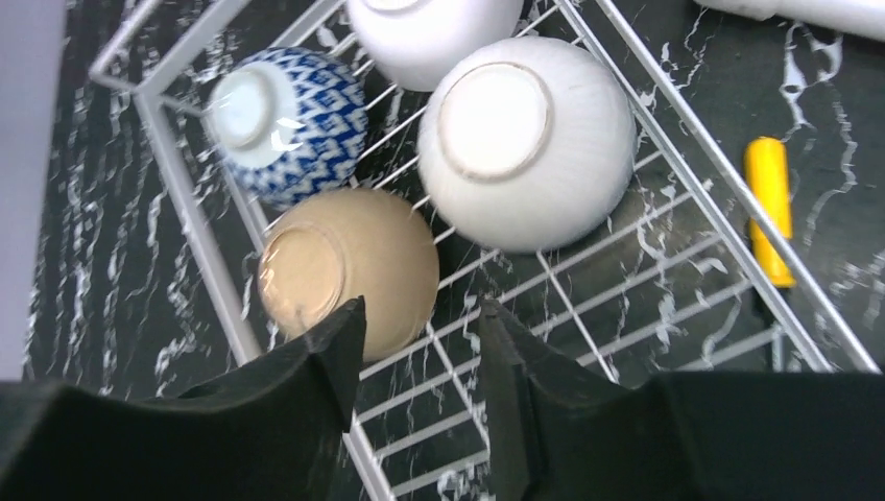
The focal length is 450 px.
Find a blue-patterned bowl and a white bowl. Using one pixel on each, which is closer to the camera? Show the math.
Blue-patterned bowl: pixel (287, 120), depth ≈ 27.6 cm
White bowl: pixel (526, 138), depth ≈ 19.6 cm
Compare the depths: 19.6 < 27.6
Closer: white bowl
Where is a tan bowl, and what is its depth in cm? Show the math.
Location: (352, 247)
Edge pixels: (267, 245), (435, 293)
Size in pixels = √((435 - 267)² + (293 - 245)²) = 175 px
Real size ≈ 10.3 cm
Distance = focal length · real size / size in pixels = 450 · 10.3 / 175 = 26.5 cm
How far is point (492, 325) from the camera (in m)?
0.118
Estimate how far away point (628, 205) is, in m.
0.284
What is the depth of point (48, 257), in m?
0.538
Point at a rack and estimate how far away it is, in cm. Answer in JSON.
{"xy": [573, 305], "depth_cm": 29.7}
